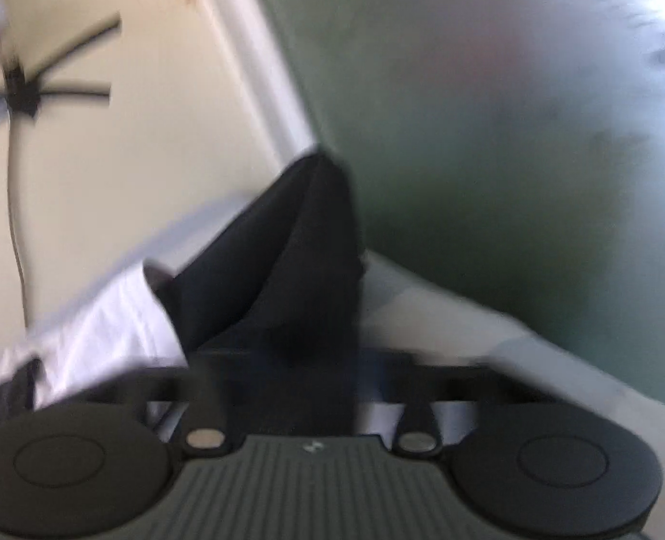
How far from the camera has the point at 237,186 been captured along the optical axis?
52.0 centimetres

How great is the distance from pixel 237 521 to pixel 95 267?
1.755 feet

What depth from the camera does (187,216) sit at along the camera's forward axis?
49.8cm

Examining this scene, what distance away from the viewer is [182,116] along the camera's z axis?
1.481 ft

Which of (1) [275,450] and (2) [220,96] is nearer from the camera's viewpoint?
(1) [275,450]

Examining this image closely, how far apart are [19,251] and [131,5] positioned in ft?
1.30

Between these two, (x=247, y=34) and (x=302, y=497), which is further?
(x=247, y=34)

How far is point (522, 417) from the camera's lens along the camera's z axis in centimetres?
6.1

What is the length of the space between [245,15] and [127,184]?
308 mm

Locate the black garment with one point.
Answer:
(282, 256)

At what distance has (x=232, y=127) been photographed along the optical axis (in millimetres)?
489

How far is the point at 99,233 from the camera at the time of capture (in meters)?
0.44

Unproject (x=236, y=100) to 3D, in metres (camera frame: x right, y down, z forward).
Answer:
(-0.142, -0.252, 0.478)

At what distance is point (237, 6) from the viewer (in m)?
0.42

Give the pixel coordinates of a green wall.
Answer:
[464,136]

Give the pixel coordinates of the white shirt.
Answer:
(104,328)

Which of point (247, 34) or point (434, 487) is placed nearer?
point (434, 487)

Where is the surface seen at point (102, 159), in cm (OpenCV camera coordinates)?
(-32.5, -15.5, 41.4)

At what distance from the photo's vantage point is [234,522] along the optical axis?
0.130ft

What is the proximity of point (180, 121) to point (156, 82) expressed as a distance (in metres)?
0.07
